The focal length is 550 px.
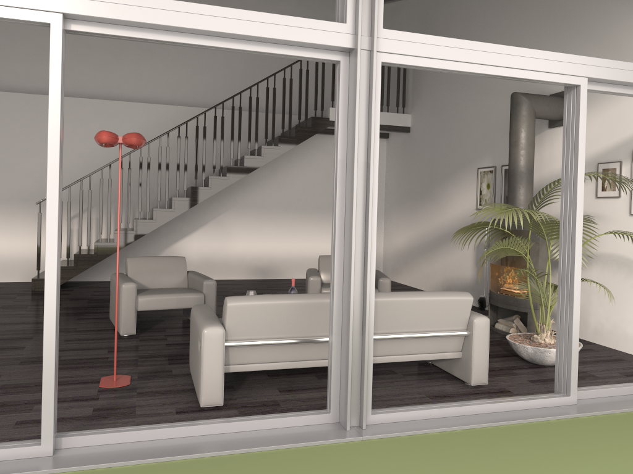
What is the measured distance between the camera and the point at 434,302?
3.89 meters

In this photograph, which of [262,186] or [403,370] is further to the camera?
[262,186]

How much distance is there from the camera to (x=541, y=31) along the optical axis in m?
6.46

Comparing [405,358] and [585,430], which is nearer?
[585,430]

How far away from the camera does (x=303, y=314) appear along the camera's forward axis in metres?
3.63

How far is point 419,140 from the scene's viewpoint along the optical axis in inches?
366

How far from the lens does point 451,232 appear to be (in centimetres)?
825

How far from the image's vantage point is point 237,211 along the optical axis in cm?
973

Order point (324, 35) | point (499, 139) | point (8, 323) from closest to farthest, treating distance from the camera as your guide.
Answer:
point (324, 35) → point (8, 323) → point (499, 139)

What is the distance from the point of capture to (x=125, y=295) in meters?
5.23

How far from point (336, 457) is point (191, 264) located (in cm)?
706

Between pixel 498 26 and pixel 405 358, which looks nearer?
pixel 405 358

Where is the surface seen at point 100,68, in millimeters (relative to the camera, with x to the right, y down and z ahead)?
(-3924, -2674, 9948)

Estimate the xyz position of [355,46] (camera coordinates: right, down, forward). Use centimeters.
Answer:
(23, -97, 314)

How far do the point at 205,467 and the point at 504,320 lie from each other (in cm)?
422

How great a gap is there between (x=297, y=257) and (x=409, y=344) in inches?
245

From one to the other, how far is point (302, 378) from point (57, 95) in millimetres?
2620

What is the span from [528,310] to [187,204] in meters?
5.21

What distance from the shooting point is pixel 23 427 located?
3.11m

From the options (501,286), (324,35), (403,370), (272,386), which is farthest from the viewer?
(501,286)

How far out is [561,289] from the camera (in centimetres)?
377

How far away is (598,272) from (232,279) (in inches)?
238

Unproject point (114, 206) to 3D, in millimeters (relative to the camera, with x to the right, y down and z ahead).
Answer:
(-3360, -156, 9118)
